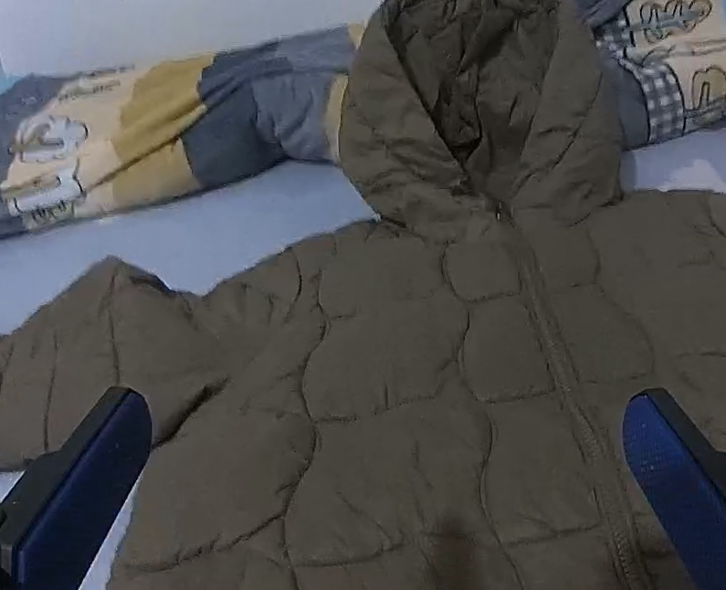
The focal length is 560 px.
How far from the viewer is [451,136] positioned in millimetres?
546

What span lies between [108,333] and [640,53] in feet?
2.155

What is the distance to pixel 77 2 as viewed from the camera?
0.948m

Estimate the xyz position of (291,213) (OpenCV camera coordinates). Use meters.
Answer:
(-0.077, -0.087, 0.598)

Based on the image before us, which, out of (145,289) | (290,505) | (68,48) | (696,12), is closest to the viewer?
(290,505)

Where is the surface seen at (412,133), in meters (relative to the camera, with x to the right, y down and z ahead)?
(0.042, -0.139, 0.470)

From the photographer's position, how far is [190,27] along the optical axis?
991mm

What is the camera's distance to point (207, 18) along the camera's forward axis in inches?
38.60

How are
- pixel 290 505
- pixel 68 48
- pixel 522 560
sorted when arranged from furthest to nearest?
pixel 68 48, pixel 290 505, pixel 522 560

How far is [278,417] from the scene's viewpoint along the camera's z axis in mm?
320

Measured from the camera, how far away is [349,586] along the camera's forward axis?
8.92 inches

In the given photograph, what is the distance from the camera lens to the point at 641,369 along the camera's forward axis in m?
0.302

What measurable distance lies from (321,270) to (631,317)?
0.238 meters

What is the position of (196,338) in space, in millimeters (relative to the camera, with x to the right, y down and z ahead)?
(-115, 32, 377)

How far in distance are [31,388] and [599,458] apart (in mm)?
390

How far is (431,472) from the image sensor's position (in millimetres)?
276

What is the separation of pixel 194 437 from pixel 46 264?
0.411 m

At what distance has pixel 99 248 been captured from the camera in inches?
23.68

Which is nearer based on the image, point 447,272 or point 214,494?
point 214,494

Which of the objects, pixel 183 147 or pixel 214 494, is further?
pixel 183 147

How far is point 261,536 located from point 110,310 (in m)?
0.217

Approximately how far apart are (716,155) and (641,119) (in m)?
0.105

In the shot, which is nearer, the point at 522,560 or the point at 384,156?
the point at 522,560
